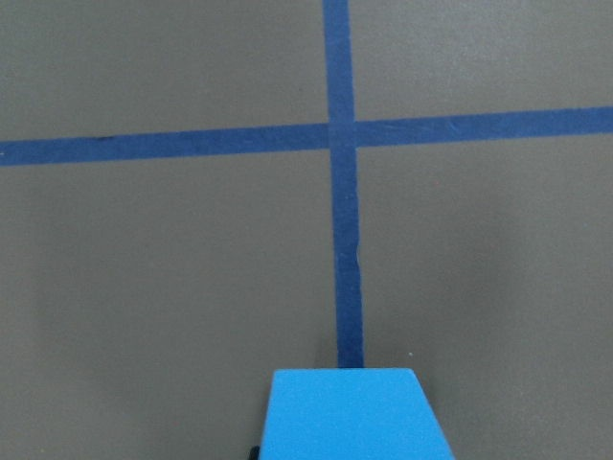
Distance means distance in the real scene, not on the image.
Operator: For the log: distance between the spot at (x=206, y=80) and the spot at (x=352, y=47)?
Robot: About 5.8 centimeters.
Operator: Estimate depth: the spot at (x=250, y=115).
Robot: About 17.1 centimeters.
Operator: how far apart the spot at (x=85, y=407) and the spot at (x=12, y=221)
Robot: About 7.9 centimeters.
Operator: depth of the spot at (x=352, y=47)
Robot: About 17.0 centimeters.
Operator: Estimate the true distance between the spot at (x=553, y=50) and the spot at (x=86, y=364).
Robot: About 21.5 centimeters.
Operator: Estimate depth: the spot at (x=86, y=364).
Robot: About 17.3 centimeters.
